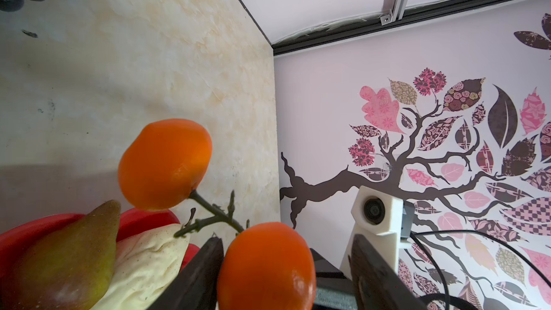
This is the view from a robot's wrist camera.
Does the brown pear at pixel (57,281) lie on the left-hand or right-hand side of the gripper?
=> I'd say left.
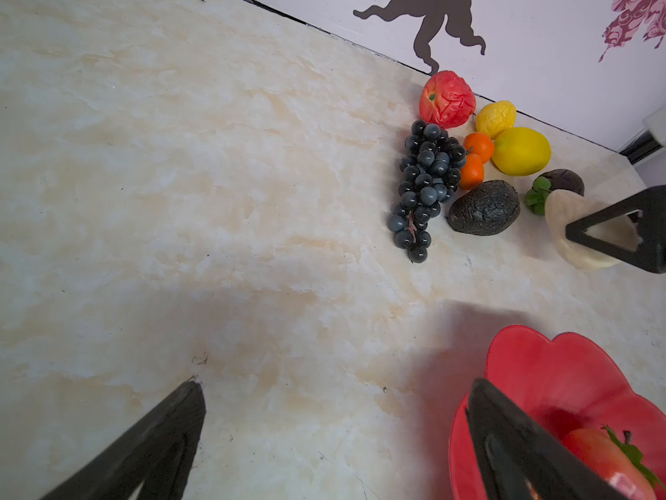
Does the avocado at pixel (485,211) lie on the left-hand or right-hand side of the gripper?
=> I'd say right.
